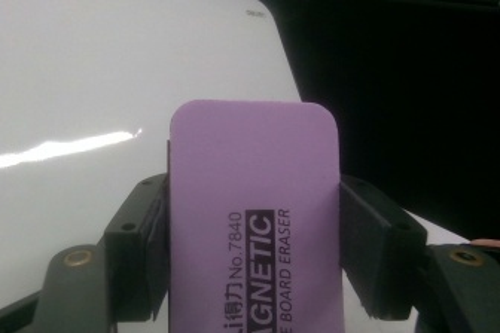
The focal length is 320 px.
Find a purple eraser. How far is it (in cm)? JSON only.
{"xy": [256, 292], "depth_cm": 8.3}
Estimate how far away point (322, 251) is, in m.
0.087
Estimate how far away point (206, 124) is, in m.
0.092
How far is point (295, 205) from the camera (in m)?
0.088
